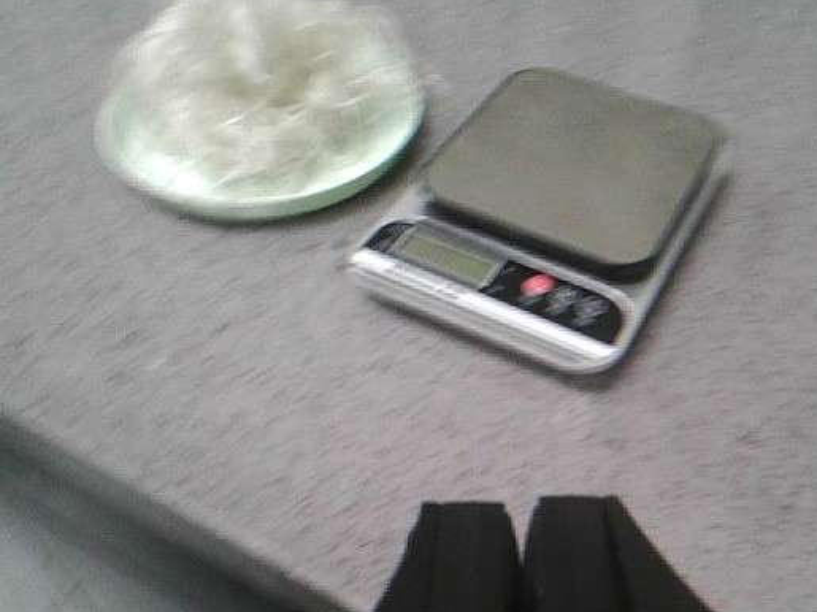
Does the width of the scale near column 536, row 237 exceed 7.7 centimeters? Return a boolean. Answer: True
